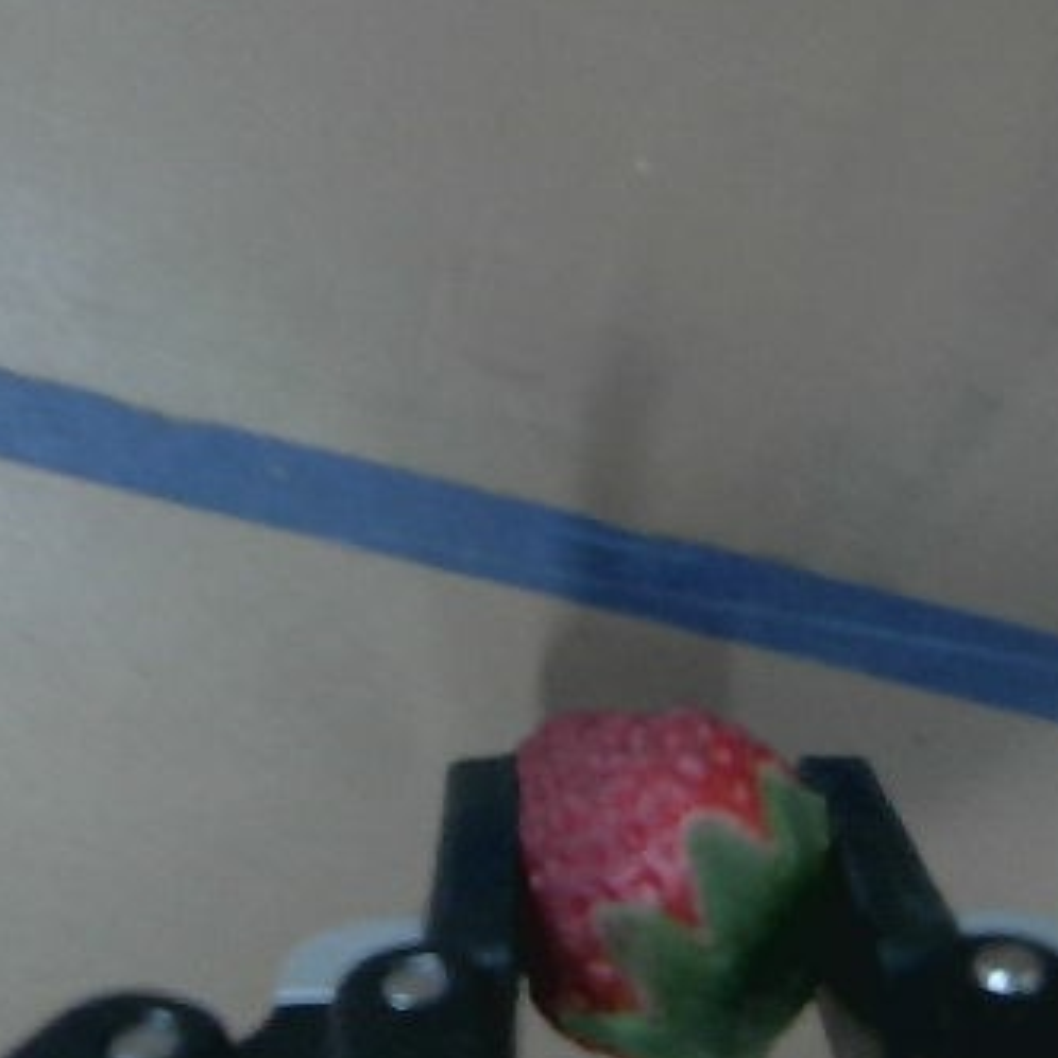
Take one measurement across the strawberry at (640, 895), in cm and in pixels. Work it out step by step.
Physical size ≈ 2.6 cm
Edges: (530, 895), (820, 895)
Apparent size = 820 - 530 = 290 px
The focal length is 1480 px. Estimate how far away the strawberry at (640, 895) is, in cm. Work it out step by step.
Distance = focal length × physical size / apparent size = 1480 × 2.6 / 290 = 13.3 cm
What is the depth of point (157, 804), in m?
0.167
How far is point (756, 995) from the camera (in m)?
0.127
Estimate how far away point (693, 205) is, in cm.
15.3
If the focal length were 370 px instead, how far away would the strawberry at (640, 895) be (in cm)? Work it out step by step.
Distance = focal length × physical size / apparent size = 370 × 2.6 / 290 = 3.3 cm
